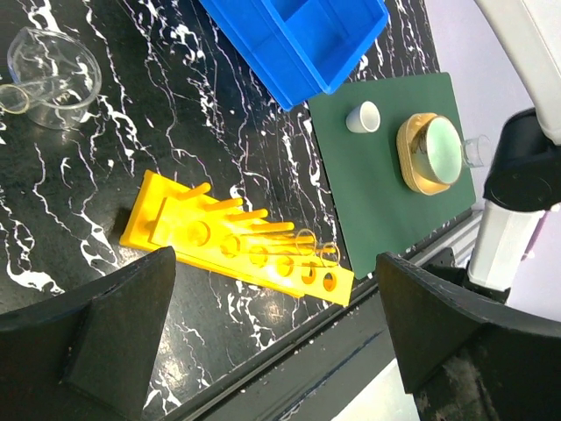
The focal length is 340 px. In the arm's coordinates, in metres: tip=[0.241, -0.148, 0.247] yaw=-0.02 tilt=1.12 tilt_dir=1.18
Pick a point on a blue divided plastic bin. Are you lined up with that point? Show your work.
Blue divided plastic bin: pixel (293, 41)
Spot straight below the gripper: (135, 255)
Error right in the picture ~ 0.127 m
Error up in the picture ~ 0.235 m
Picture right, in the arm's axes = (cos(yaw), sin(yaw)) = (cos(-0.02), sin(-0.02)) = (1.000, -0.020)
Picture up, in the arm's axes = (-sin(yaw), cos(yaw)) = (0.020, 1.000)
Move = error right * picture right + error up * picture up = 0.127 * (1.000, -0.020) + 0.235 * (0.020, 1.000) = (0.132, 0.232) m
Target = tip + move = (0.241, -0.148) + (0.132, 0.232) = (0.373, 0.084) m
Length of the move = sqrt(0.132**2 + 0.232**2) = 0.267 m
Lined up (within 0.02 m)? 0.267 >= 0.02, so no
